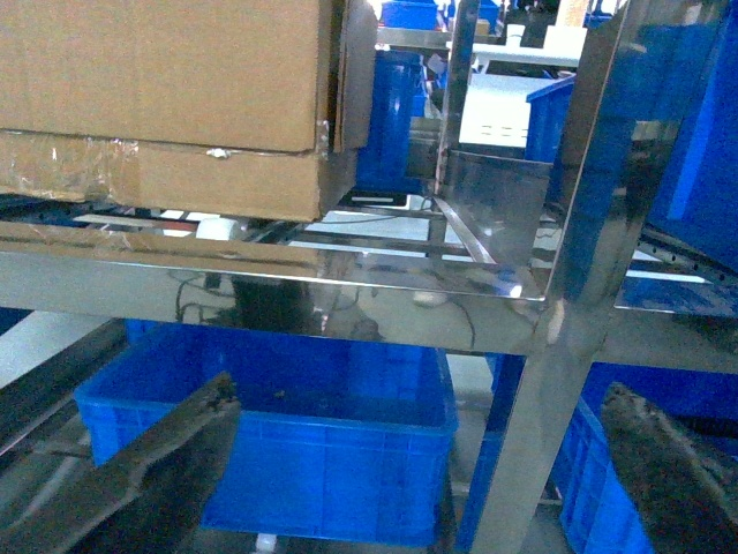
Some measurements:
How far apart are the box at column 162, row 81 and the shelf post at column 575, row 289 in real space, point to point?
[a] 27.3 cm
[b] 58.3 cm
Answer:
a
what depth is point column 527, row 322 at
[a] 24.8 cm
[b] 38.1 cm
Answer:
a
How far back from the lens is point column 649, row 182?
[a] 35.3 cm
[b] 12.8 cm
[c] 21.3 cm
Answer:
c
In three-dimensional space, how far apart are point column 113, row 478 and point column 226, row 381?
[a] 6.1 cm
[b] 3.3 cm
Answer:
b
